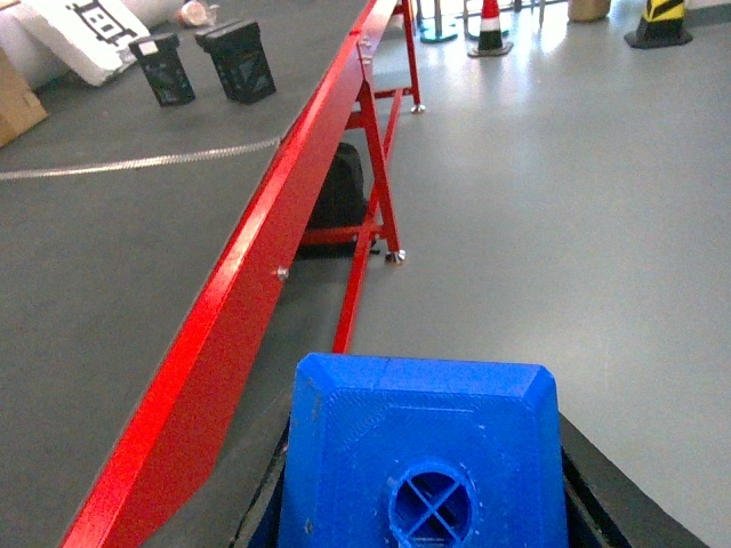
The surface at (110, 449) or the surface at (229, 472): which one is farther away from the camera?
The surface at (110, 449)
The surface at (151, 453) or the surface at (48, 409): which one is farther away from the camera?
The surface at (48, 409)
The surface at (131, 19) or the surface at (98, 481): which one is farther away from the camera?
The surface at (131, 19)
